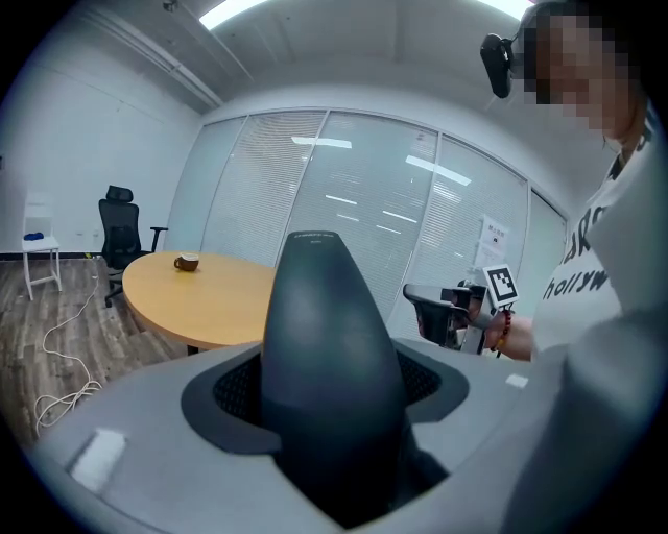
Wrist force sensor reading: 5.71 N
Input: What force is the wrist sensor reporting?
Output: 5.71 N
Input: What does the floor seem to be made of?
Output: The floor seems to be made of wood or wood-look planks.
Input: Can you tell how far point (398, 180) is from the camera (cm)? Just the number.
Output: 114.5
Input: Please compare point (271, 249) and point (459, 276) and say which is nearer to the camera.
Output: point (459, 276)
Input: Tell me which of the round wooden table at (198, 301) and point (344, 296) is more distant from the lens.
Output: round wooden table at (198, 301)
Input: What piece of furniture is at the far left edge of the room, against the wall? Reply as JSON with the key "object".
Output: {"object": "white chair"}
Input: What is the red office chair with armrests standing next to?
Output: The office chair is black; it's beside the table.
